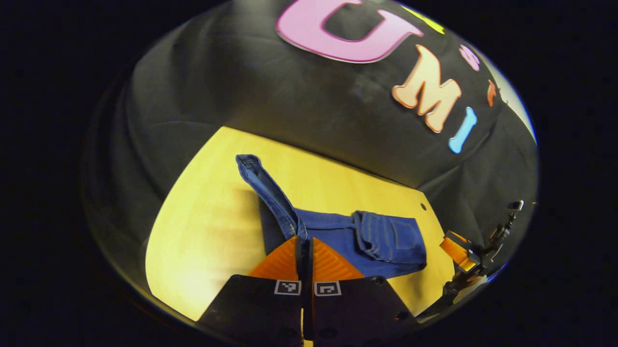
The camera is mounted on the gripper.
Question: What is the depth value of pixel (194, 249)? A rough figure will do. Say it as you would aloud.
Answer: Seventeen centimetres.

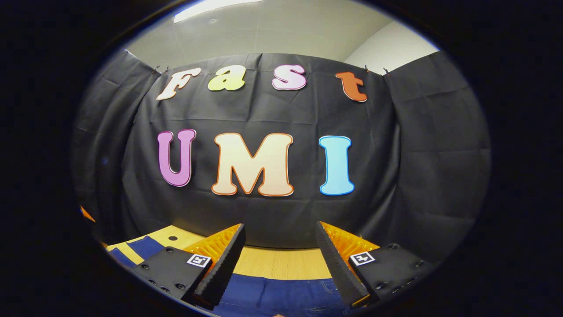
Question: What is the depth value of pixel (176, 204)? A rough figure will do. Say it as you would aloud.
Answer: Fifty-four centimetres.

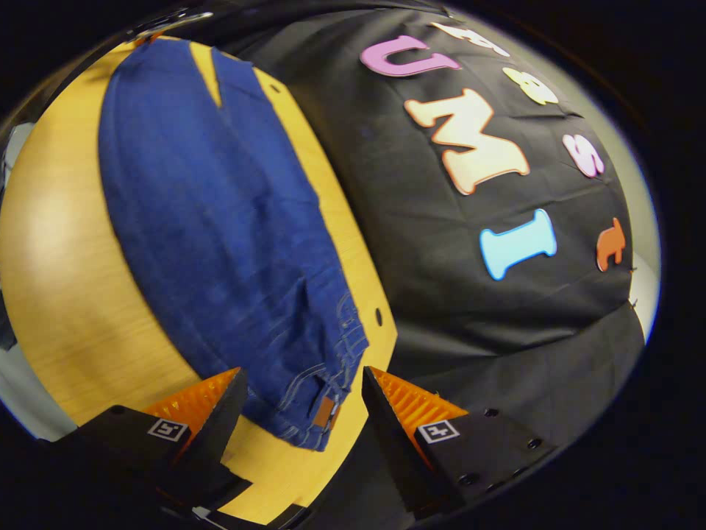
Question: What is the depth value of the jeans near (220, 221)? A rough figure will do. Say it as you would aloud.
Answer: Nineteen centimetres.

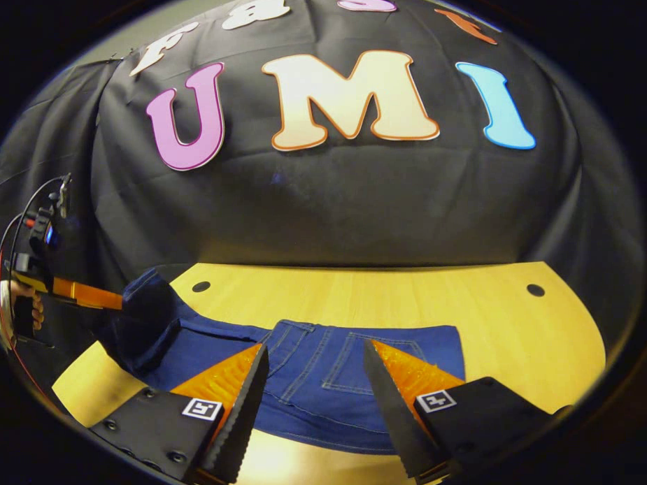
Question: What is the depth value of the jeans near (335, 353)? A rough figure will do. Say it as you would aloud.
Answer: Twenty-nine centimetres.

